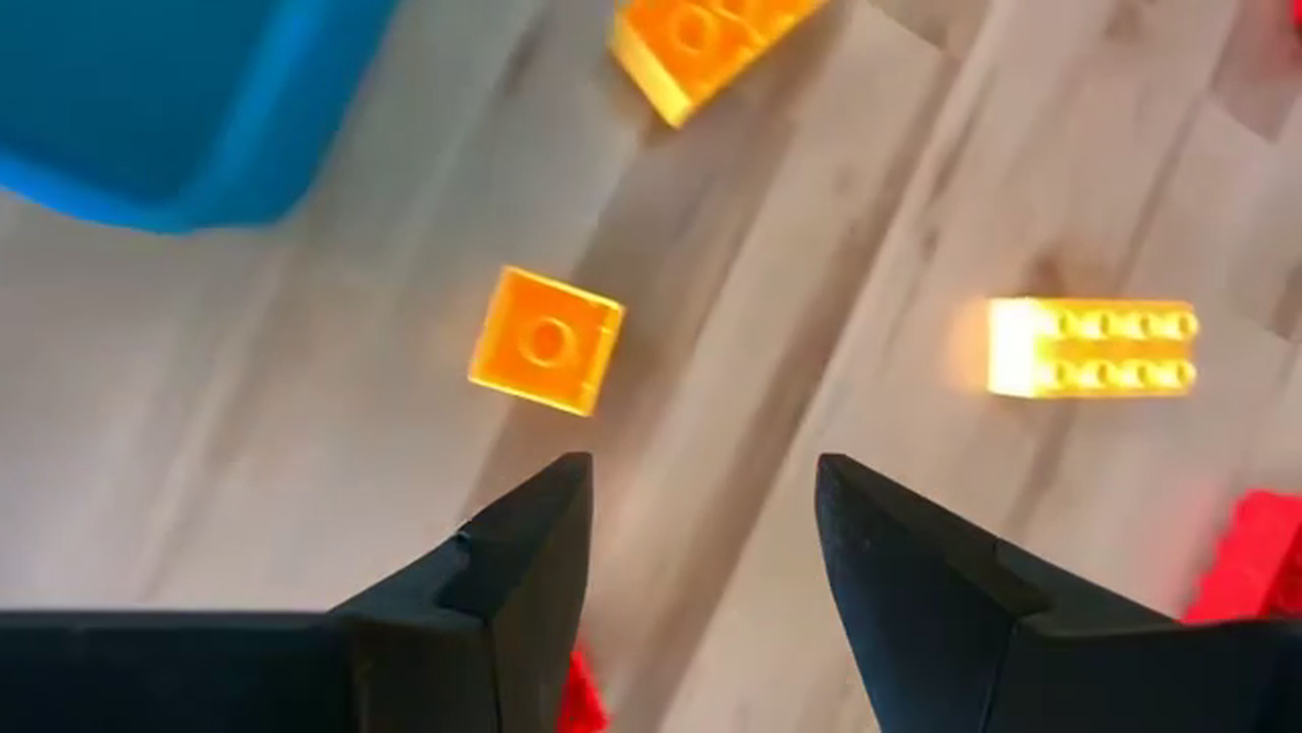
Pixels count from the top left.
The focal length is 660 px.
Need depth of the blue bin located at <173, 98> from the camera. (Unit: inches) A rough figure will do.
7 inches
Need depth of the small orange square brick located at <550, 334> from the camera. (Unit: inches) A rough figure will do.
7 inches
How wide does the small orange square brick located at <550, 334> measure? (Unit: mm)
34 millimetres
